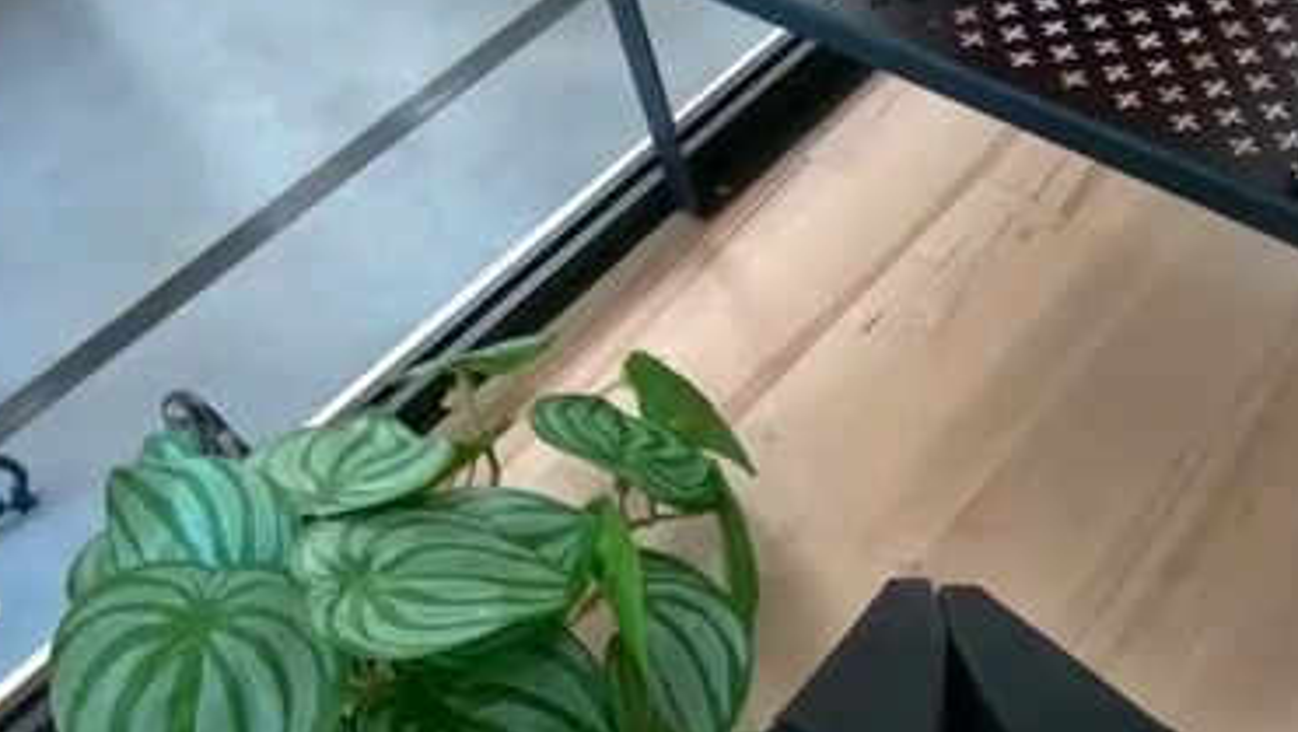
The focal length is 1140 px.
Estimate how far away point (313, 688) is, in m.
0.221
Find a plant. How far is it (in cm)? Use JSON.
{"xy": [362, 695], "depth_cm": 23.6}
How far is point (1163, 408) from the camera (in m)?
0.396
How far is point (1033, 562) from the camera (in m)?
0.369
